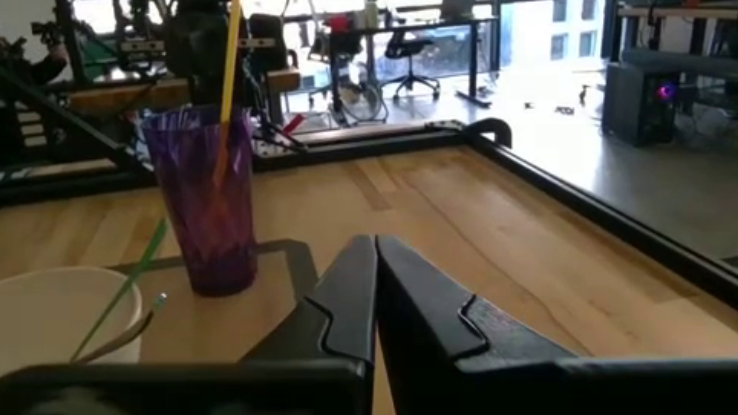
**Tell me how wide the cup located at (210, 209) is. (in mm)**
I'd say 69mm.

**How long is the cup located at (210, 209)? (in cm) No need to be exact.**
I'd guess 17cm.

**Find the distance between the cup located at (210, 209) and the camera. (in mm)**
About 407mm.

